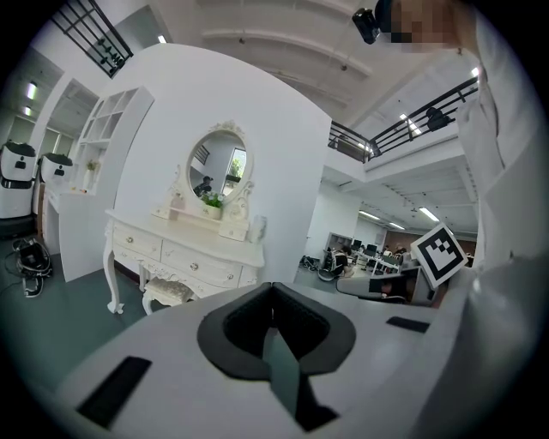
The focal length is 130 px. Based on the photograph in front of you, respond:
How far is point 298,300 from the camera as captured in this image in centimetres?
7.4

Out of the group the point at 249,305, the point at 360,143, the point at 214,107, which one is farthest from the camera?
the point at 360,143

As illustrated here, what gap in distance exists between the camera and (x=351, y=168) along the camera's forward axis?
259.2cm

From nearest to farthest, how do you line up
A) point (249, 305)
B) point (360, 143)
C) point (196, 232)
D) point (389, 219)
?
point (249, 305), point (196, 232), point (360, 143), point (389, 219)

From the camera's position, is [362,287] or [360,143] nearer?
[362,287]

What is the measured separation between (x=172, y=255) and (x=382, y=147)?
4.148 m

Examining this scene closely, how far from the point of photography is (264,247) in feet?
3.113

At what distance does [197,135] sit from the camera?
2.732 ft

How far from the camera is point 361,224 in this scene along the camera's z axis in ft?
14.936

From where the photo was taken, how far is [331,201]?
146.25 inches

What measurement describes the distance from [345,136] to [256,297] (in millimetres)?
3833

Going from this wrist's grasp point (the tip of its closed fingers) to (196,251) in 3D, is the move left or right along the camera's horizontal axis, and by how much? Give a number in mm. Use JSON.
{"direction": "left", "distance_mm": 324}

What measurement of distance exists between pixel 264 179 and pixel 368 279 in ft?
2.915

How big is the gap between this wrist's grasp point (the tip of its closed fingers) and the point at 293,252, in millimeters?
912

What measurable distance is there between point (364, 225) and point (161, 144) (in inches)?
238.52

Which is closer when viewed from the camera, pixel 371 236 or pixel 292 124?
pixel 292 124

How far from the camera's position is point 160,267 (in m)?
0.492

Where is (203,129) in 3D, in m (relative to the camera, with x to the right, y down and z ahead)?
(-0.546, -0.728, 0.837)

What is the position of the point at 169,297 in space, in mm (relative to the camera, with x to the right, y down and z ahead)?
(-561, 422, 534)

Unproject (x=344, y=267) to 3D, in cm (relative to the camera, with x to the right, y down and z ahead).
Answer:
(167.9, 111.8, 269.1)

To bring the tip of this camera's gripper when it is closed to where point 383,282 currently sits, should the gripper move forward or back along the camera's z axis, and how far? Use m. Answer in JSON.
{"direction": "forward", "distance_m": 0.024}

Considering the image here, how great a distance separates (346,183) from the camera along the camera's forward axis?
123.73 inches

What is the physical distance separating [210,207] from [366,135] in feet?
16.325

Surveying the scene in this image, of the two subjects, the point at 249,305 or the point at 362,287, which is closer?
the point at 249,305

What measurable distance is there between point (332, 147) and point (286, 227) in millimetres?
2746

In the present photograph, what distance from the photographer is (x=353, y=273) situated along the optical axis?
9.049ft

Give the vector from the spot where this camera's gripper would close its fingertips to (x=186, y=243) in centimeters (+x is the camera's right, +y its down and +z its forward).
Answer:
(-37.5, 4.5, 38.2)
